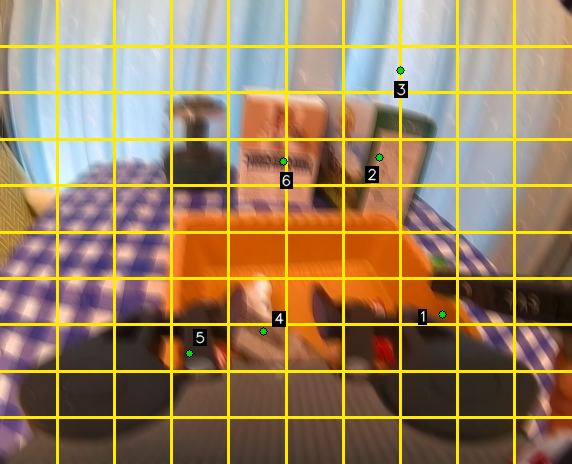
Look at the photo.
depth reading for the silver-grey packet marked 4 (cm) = 20.8
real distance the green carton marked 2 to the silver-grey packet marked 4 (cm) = 29.3
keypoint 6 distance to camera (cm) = 43.4
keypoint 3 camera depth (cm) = 54.4
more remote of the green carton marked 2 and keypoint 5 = green carton marked 2
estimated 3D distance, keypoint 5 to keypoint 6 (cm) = 39.7
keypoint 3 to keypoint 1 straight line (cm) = 59.9
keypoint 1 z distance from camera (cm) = 22.7
